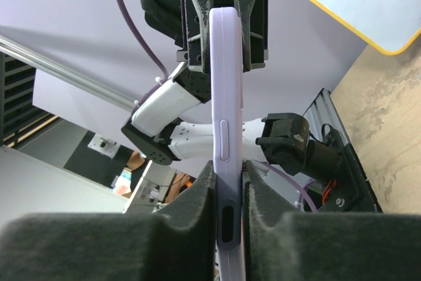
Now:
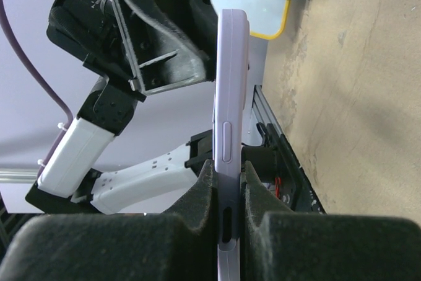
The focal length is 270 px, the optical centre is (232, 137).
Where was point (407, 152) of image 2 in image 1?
out of view
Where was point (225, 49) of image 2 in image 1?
moved
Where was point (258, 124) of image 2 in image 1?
[325, 125]
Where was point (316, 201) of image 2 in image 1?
hidden
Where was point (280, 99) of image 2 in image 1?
[359, 112]
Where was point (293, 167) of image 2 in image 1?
[357, 177]
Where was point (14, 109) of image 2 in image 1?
[95, 12]
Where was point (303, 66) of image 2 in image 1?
[409, 91]
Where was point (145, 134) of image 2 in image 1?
hidden
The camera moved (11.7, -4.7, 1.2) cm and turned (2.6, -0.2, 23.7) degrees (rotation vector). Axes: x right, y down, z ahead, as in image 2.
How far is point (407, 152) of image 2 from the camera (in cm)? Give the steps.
Match in image 1: out of view, so can't triangulate
Depth by eye ≈ 18.7 cm
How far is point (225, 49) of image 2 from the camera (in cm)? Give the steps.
Match in image 1: it moved, so can't triangulate
Depth by eye ≈ 10.8 cm
